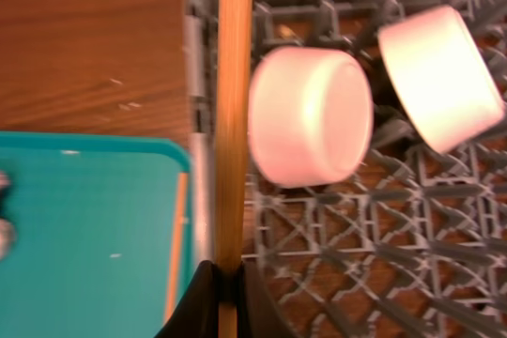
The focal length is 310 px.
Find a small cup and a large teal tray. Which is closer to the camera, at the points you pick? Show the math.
Small cup: at (311, 103), depth ~ 19.7 cm
Large teal tray: at (75, 286), depth ~ 31.8 cm
Compare the depths: 19.7 < 31.8
Closer: small cup
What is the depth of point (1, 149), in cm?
34.0
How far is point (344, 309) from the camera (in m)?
0.29
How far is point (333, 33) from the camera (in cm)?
32.3
